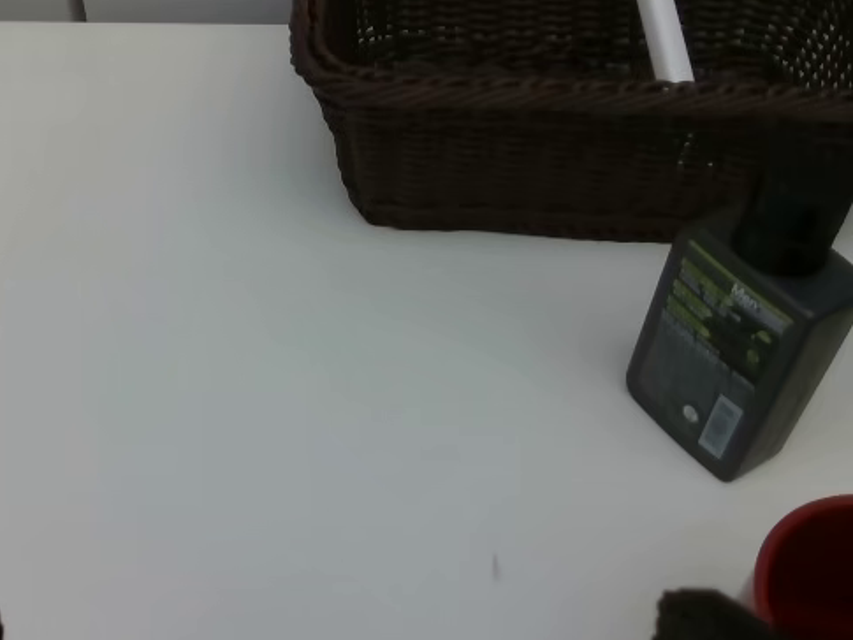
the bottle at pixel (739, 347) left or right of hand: right
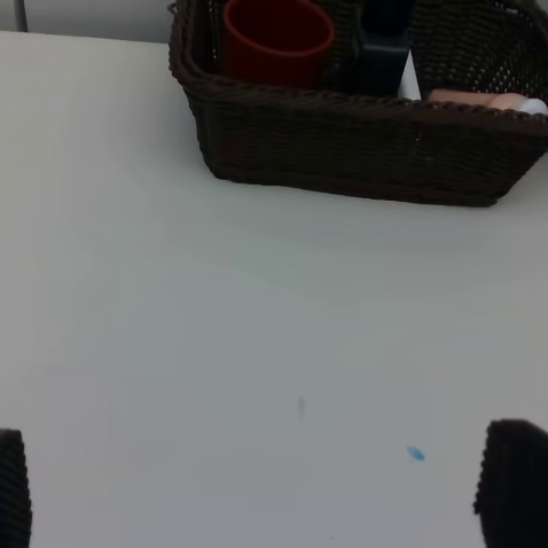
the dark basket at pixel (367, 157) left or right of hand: right
